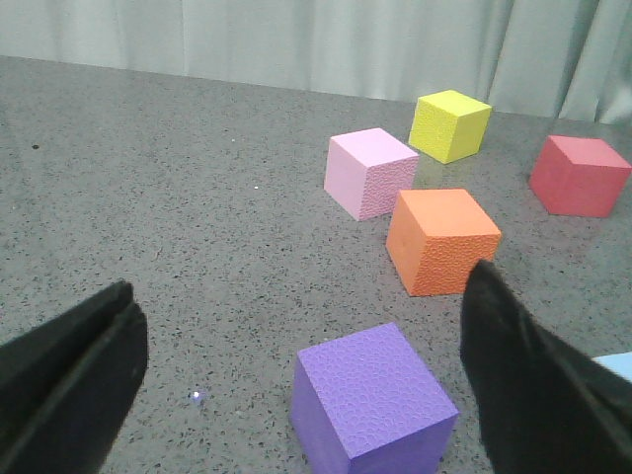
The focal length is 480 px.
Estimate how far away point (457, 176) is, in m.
0.543
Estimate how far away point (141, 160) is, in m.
0.504
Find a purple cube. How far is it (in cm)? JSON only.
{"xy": [371, 412], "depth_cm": 22.6}
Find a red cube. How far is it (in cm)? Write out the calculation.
Pixel: (580, 175)
Edges: (577, 214), (583, 138)
Span in the image = sqrt((583 - 577)**2 + (214 - 138)**2) = 76 px
Physical span ~ 7.9 cm
Distance from the camera = focal length * physical span / span in the image = 480 * 7.9 / 76 = 49.9 cm
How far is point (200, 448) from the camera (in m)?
0.263
